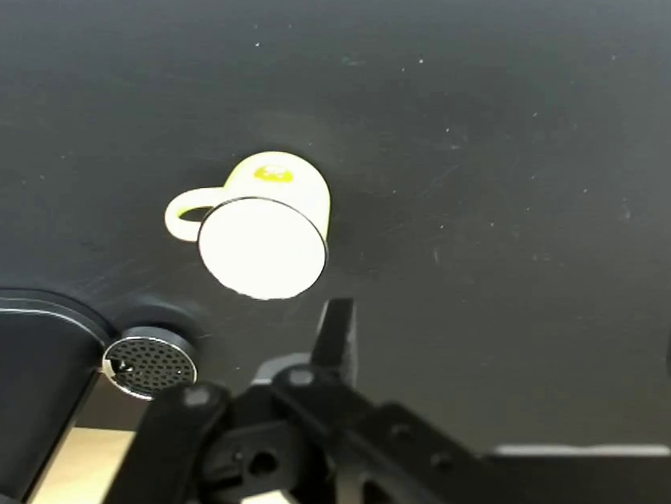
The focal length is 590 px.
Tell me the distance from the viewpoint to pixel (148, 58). 458 mm.
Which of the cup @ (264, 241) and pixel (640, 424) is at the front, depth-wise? The cup @ (264, 241).
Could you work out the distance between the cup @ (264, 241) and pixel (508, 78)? 223 mm.
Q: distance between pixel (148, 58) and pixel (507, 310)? 391 mm.
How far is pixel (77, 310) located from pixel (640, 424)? 643 mm.
